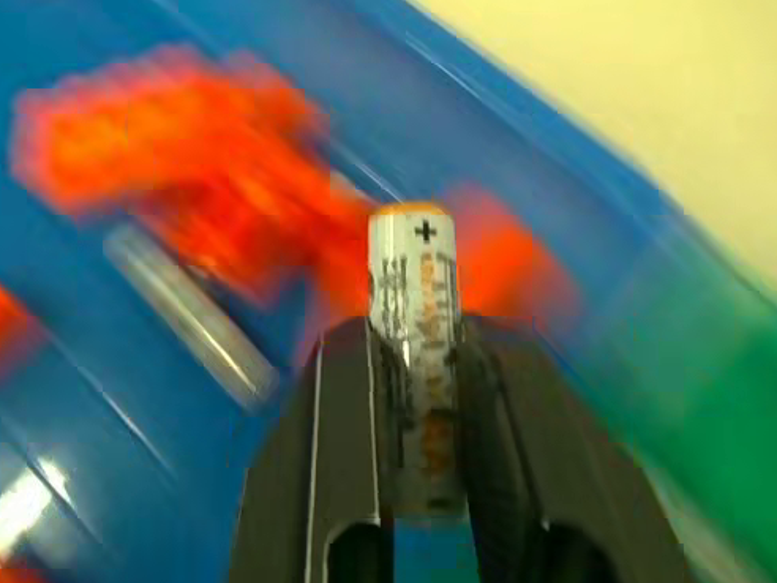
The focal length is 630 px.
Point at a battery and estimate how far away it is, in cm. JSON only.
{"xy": [412, 242], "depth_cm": 9.3}
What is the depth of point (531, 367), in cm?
7.3
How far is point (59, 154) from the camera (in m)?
0.18
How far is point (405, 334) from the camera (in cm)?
8.9
